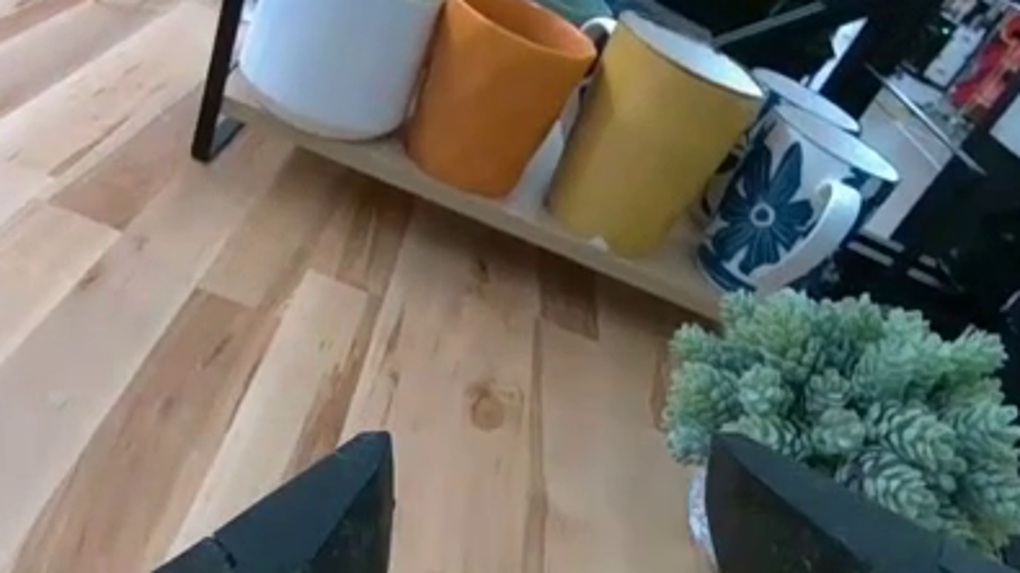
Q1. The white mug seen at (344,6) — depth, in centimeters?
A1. 42.7 cm

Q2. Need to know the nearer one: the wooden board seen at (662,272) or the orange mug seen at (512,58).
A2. the orange mug

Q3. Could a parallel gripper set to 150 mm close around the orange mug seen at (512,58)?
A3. yes

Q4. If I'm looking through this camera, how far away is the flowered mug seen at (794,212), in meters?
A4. 0.482 m

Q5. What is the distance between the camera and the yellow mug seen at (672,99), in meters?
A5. 0.445 m

